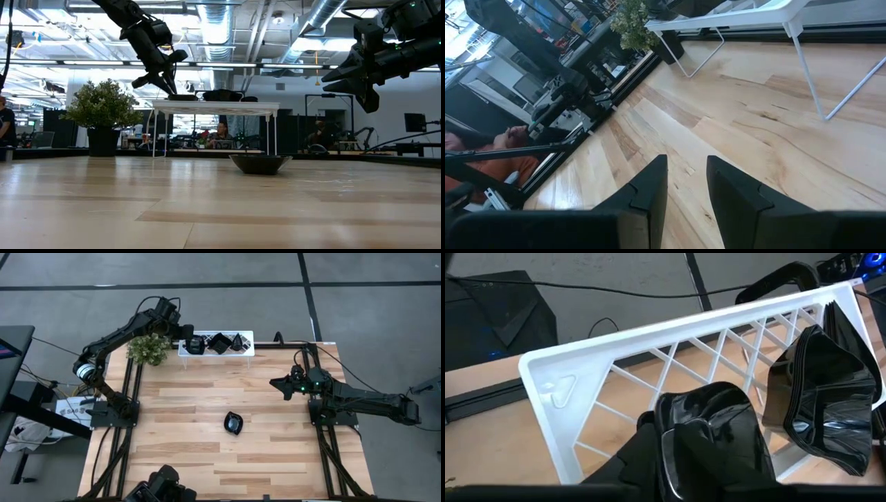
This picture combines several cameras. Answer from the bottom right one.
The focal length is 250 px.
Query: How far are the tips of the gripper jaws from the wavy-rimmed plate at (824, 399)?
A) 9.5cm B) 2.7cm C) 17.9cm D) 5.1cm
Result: C) 17.9cm
